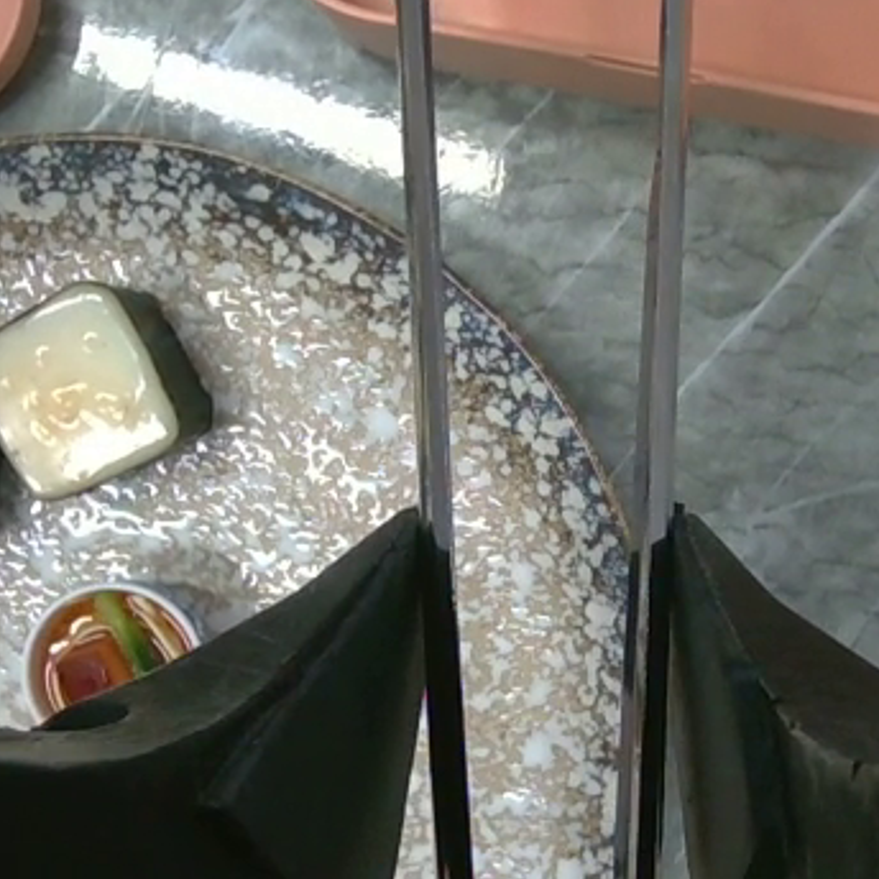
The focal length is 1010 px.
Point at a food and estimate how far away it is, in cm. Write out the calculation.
Position in the image: (88, 389)
Edges: (39, 304), (131, 466)
Apparent size = √((131 − 39)² + (466 − 304)²) = 186 px
Actual size ≈ 4.1 cm
Depth = focal length × actual size / apparent size = 1010 × 4.1 / 186 = 22.3 cm
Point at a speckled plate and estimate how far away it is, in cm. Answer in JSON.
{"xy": [282, 287], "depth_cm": 24.3}
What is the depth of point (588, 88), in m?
0.234
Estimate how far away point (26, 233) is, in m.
0.241
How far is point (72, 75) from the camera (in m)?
0.250
